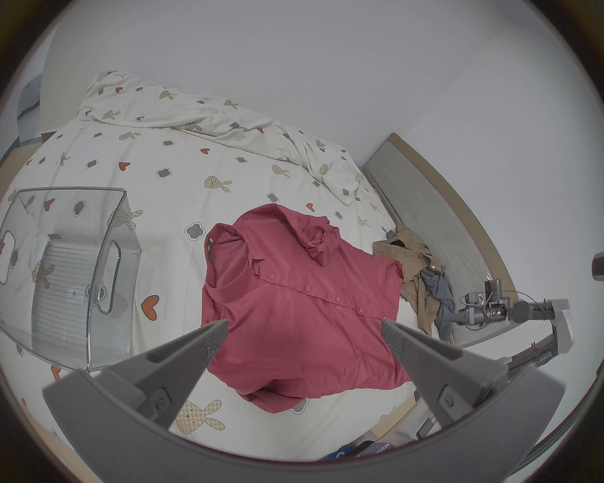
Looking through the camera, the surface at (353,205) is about 0.785 meters away.
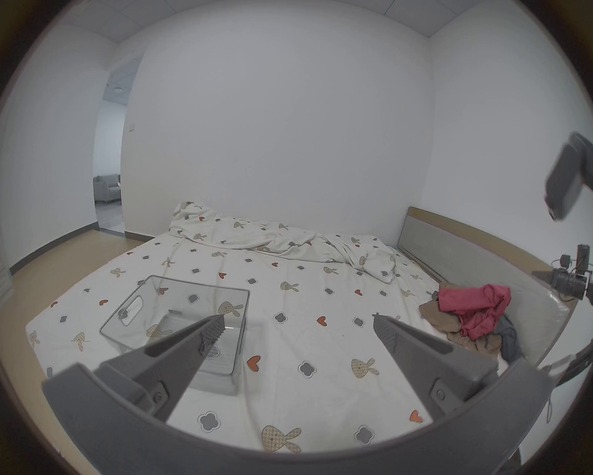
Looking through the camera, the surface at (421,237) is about 1.123 meters away.
